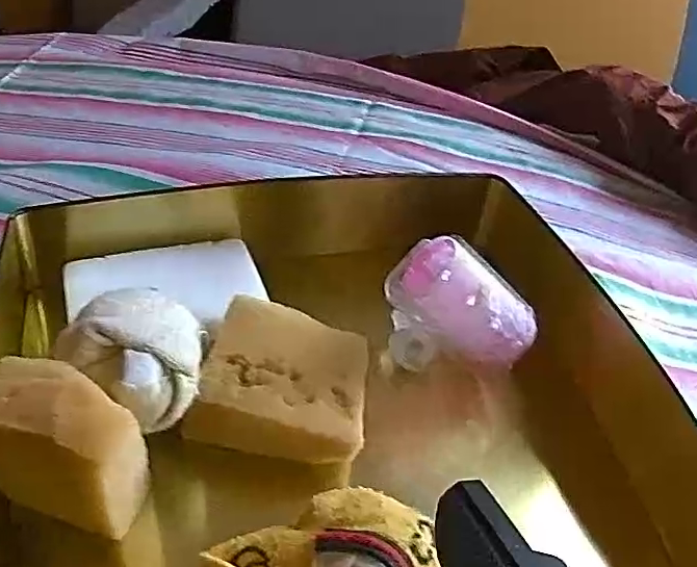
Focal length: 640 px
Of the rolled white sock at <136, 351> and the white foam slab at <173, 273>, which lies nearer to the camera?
the rolled white sock
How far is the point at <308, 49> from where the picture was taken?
about 103.6 cm
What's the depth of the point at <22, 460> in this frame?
about 18.2 cm
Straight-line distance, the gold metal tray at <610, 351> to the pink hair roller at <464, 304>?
about 8.1 cm
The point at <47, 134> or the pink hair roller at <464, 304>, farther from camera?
the point at <47, 134>
